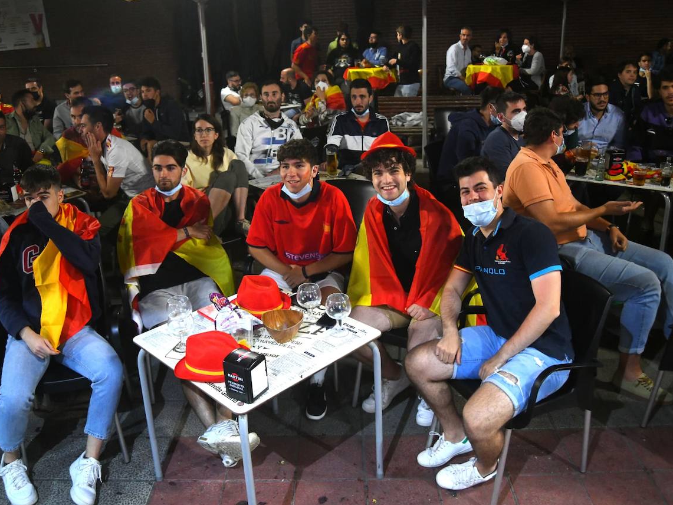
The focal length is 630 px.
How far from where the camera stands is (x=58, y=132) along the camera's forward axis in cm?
719

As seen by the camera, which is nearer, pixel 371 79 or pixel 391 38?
pixel 371 79

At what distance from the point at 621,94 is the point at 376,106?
3.09 metres

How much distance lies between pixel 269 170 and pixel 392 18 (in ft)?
31.4

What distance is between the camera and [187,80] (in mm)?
14170

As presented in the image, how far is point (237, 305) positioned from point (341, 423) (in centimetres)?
95

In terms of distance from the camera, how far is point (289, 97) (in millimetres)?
8794

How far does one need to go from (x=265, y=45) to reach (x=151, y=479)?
40.6 feet

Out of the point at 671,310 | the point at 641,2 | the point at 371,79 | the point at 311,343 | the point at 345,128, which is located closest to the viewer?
the point at 311,343

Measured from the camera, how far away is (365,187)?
13.3ft

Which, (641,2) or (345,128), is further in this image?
(641,2)

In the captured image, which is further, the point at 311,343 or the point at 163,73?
the point at 163,73

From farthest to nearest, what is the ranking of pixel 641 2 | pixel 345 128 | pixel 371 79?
pixel 641 2 > pixel 371 79 > pixel 345 128

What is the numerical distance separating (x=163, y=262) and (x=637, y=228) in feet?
14.5

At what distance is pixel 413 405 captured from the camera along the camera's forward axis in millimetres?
3507

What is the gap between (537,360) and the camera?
2678 millimetres

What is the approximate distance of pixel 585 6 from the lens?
1329 centimetres

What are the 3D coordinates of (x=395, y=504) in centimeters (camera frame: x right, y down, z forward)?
(26, 111, 279)

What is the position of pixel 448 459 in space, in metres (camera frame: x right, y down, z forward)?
(0.53, 0.97, 2.99)

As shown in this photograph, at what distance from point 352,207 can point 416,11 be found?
10.8m

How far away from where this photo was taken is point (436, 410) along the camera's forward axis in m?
2.96

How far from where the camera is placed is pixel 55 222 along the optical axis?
2.98 meters

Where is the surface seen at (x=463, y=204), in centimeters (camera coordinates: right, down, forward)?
(56, -21, 279)
